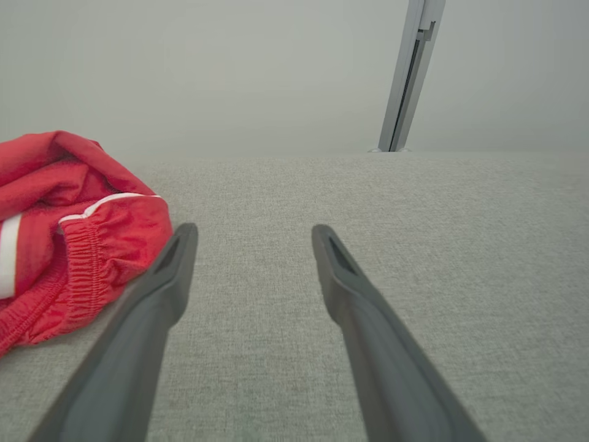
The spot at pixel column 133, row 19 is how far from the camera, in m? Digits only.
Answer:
0.520
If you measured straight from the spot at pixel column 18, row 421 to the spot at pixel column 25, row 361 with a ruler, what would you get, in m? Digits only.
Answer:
0.035
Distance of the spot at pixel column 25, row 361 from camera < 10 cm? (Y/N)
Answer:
N
